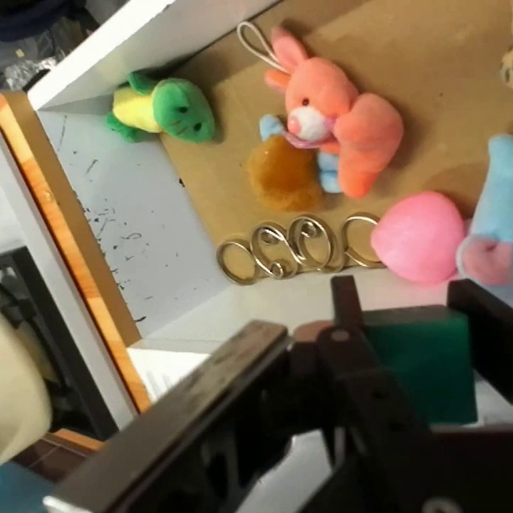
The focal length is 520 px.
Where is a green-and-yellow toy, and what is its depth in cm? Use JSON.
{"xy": [160, 107], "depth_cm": 28.2}
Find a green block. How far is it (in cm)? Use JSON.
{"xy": [417, 335], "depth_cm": 13.6}
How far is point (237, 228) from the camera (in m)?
0.346
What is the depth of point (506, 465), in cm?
8.7
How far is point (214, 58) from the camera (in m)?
0.282
